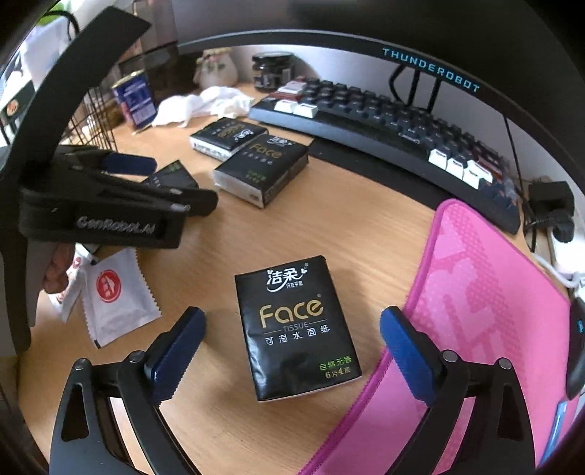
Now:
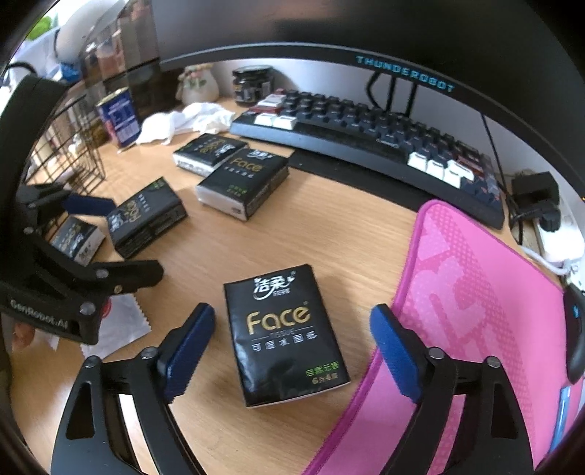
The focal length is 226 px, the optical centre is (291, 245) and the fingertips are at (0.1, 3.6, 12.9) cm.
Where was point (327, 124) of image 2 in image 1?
[349, 114]
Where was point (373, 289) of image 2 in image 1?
[387, 285]
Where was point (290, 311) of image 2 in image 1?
[303, 304]
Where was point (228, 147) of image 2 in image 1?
[247, 132]
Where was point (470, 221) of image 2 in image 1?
[486, 224]
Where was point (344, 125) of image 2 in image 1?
[365, 116]
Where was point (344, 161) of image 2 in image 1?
[365, 153]
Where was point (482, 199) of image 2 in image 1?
[500, 203]
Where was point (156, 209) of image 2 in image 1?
[171, 192]
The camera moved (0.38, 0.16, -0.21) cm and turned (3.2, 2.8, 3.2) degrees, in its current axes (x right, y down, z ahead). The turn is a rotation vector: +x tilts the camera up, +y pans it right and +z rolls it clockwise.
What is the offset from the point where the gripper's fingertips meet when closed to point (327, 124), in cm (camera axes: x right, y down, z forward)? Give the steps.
Same point in image 1: (349, 114)
Lens distortion: too large to triangulate
Estimated depth: about 20.0 cm
Right of the camera: about 3.6 cm
Down from the camera: about -12.1 cm
From the fingertips = (right, down, depth) - fingertips = (3.6, -12.1, 20.0) - (0.1, 3.6, 12.9) = (3.5, -15.7, 7.1) cm
Is that point where the fingertips would close? no
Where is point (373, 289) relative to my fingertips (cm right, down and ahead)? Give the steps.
Same point in image 1: (387, 285)
Lens distortion: small
With the camera's turn undone = (387, 285) rotated by (-3.2, -2.8, -3.2) degrees = (378, 292)
Disparity in x = 378 - 373 = 5 px, too small to triangulate
Estimated depth: about 12.8 cm
Right of the camera: about 4.9 cm
Down from the camera: about 2.6 cm
From the fingertips = (right, down, depth) - fingertips = (4.9, 2.6, 12.8) - (0.1, 3.6, 12.9) = (4.8, -1.0, -0.1) cm
Is that point where the fingertips would close? maybe
